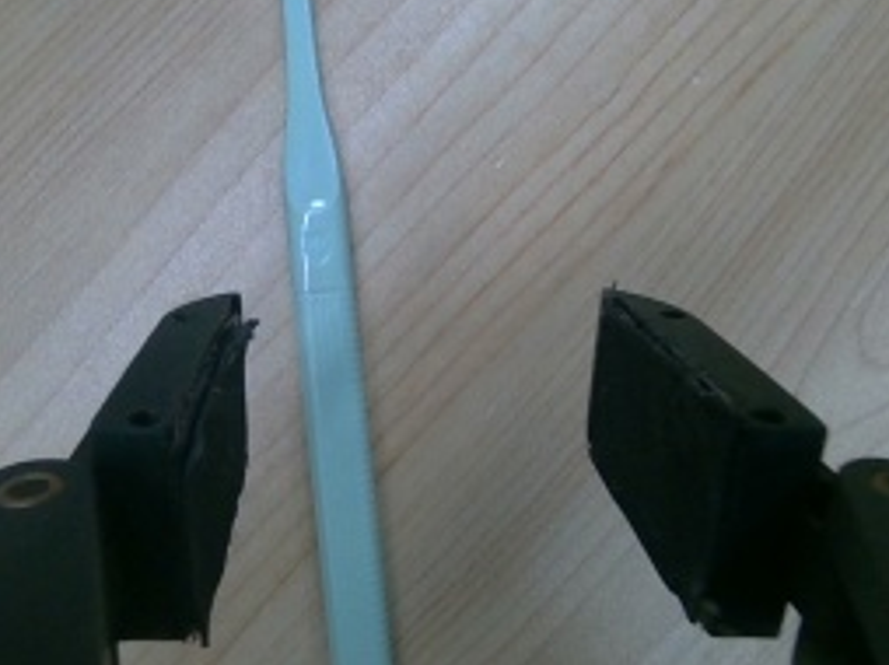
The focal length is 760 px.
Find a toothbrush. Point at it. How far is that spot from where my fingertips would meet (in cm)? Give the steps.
Where the fingertips would meet: pixel (412, 351), depth ≈ 11.2 cm
Toothbrush: pixel (327, 327), depth ≈ 15.3 cm
Forward = object depth - fingertip depth = 15.3 - 11.2 = 4.1 cm
Right of the fingertips ≈ -1.3 cm
Down from the fingertips ≈ -0.2 cm
Straight-line distance = √(forward² + right² + down²) = √(4.1² + (-1.3)² + (-0.2)²) = 4.3 cm
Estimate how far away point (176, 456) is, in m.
0.072
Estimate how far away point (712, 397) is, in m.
0.074
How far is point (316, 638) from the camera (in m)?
0.159
